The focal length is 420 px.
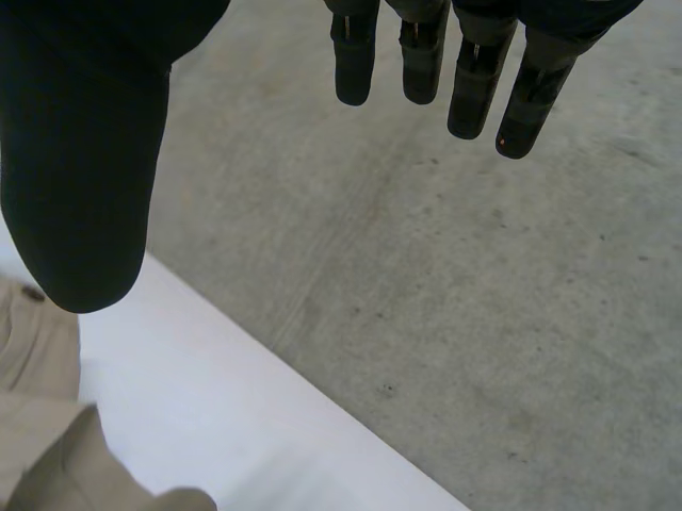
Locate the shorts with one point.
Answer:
(43, 415)

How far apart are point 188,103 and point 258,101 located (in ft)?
0.53

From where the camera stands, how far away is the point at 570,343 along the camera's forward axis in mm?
597

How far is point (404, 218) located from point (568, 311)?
27.6 cm

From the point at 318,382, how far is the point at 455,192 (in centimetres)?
39.1

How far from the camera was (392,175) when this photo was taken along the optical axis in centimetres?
69.3

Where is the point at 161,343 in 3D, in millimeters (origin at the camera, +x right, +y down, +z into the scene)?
(-248, 129, 591)

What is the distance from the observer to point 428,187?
26.48 inches

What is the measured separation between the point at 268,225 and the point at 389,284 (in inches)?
9.73

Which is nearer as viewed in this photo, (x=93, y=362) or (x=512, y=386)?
(x=93, y=362)

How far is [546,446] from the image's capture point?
60.3cm

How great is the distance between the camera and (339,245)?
71.9cm

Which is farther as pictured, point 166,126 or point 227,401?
point 166,126

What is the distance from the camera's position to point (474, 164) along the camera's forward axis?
65.0cm

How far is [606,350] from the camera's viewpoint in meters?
0.58

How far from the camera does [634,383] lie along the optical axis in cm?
56.9

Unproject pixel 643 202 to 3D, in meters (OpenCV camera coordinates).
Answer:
(0.422, -0.068, 0.574)

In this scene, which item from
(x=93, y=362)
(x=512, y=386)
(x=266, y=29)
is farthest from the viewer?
(x=266, y=29)
